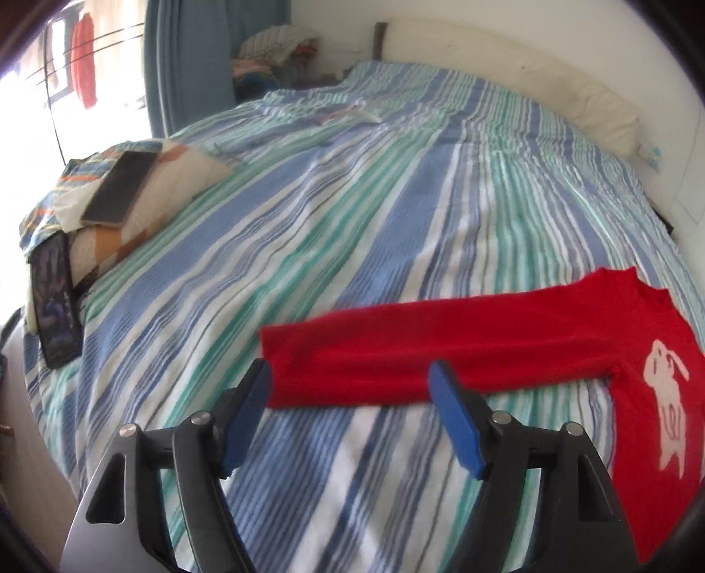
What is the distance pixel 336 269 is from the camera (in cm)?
24.1

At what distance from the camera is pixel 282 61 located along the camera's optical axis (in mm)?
1244

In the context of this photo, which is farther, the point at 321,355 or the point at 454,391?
the point at 321,355

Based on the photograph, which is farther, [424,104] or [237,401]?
[424,104]

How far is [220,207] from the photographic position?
30.1 centimetres

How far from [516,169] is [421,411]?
1.813 feet

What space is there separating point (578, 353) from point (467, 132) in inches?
28.14

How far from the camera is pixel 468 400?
78 mm

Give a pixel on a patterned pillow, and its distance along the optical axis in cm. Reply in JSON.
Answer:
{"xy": [146, 207], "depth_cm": 26.4}

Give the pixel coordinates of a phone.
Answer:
(119, 187)

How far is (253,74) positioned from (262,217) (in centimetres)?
161.7

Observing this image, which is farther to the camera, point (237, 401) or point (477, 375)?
point (477, 375)

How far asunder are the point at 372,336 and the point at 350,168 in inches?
11.08

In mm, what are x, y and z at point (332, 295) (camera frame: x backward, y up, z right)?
(-221, -3, -14)

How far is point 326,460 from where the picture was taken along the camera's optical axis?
13.8cm

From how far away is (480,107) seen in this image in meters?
0.904

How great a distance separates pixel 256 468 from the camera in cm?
12.8

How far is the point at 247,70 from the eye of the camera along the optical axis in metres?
1.156

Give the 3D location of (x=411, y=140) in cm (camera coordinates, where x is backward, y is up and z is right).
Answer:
(-49.3, 31.2, 13.0)
